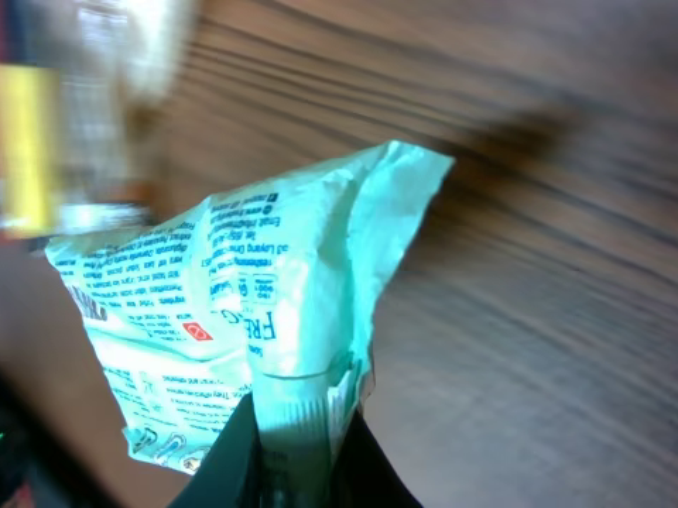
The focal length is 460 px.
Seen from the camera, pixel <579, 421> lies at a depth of 0.129m.
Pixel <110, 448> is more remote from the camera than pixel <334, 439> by 0.228m.
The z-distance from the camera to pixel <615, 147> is 0.106m.
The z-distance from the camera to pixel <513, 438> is 0.141m.
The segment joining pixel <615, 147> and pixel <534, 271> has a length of 0.035m.
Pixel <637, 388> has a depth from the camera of 0.119m.
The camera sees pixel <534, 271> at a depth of 0.123m.
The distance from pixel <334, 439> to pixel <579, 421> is 0.088m.
